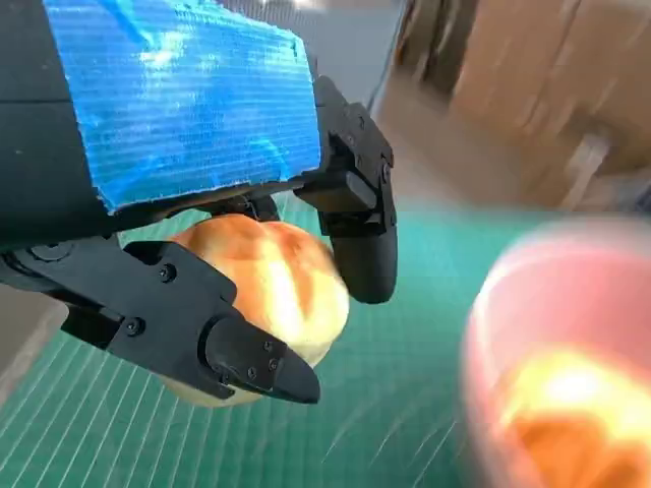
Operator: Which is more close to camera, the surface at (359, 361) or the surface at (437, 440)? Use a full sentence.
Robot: Looking at the surface at (359, 361) and the surface at (437, 440), what sits nearer the lens is the surface at (437, 440).
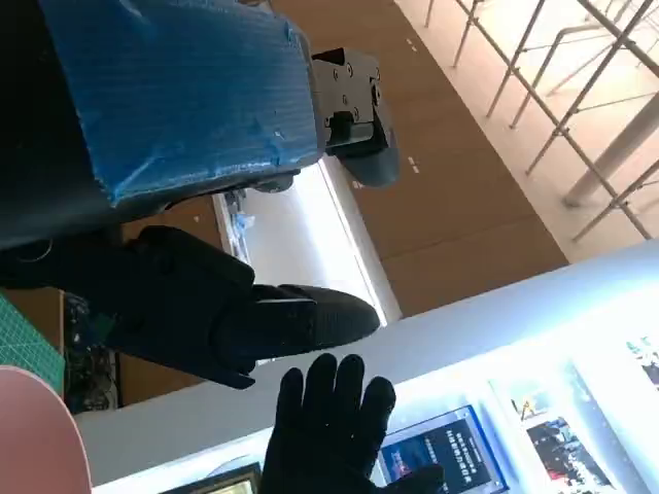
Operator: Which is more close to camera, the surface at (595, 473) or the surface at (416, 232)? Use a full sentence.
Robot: Looking at the surface at (595, 473) and the surface at (416, 232), what sits nearer the lens is the surface at (595, 473).
